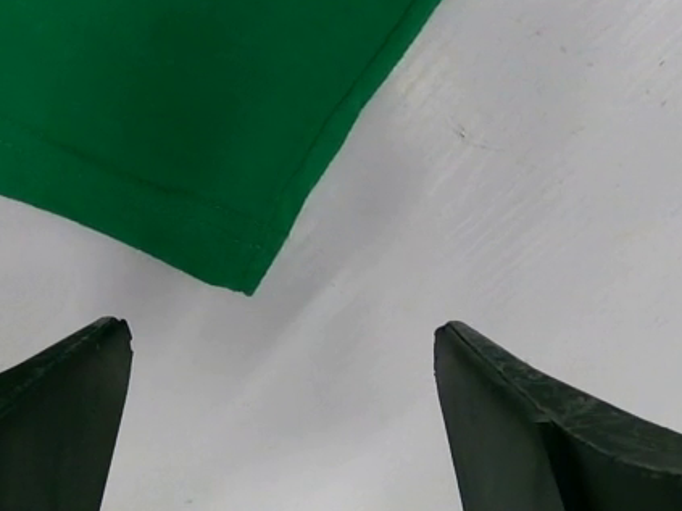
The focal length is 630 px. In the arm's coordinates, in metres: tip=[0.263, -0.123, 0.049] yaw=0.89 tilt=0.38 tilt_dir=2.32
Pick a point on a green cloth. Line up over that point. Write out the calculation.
Green cloth: pixel (139, 49)
Where the gripper would land: (280, 249)
Offset right in the image: about -0.031 m
Offset up in the image: about 0.057 m
Image right, in the arm's axes = (cos(yaw), sin(yaw)) = (cos(0.89), sin(0.89)) = (0.629, 0.777)
Image up, in the arm's axes = (-sin(yaw), cos(yaw)) = (-0.777, 0.629)
Move = offset right * image right + offset up * image up = -0.031 * (0.629, 0.777) + 0.057 * (-0.777, 0.629) = (-0.064, 0.012) m
Goal = tip + move = (0.263, -0.123) + (-0.064, 0.012) = (0.199, -0.111) m
Distance to move = sqrt((-0.064)^2 + 0.012^2) = 0.065 m
Lined up before the move (within 0.02 m)? 0.065 >= 0.02, so no
